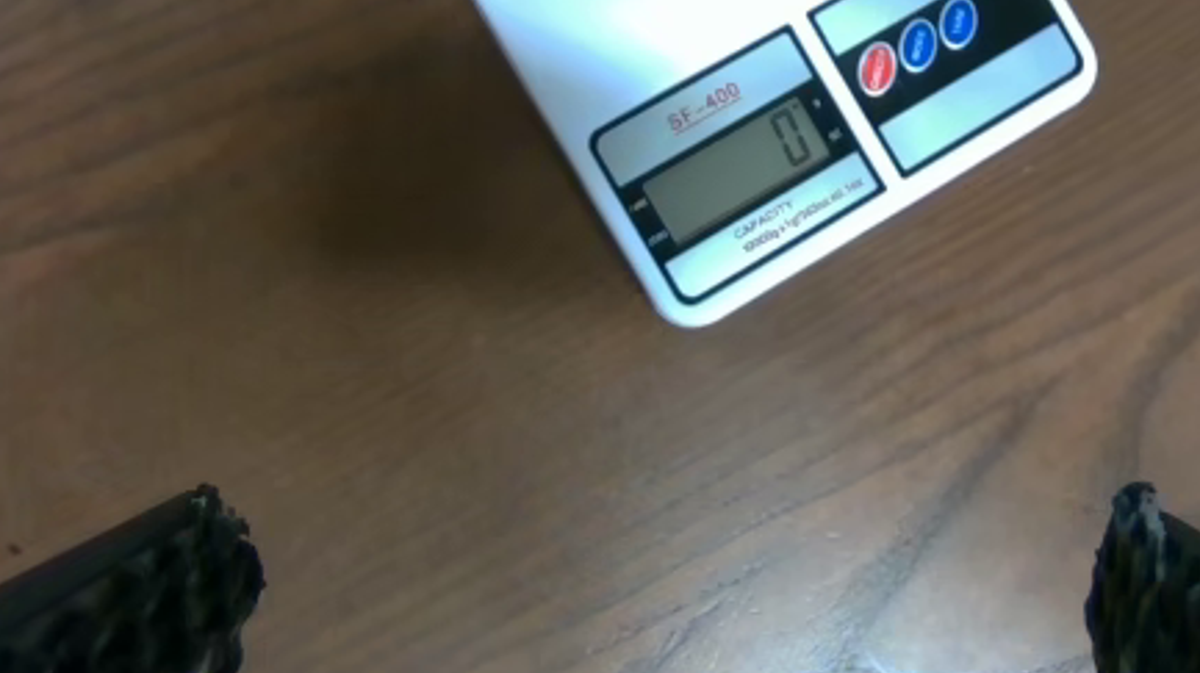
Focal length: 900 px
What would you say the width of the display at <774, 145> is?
0.8 inches
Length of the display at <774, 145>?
2.0 inches
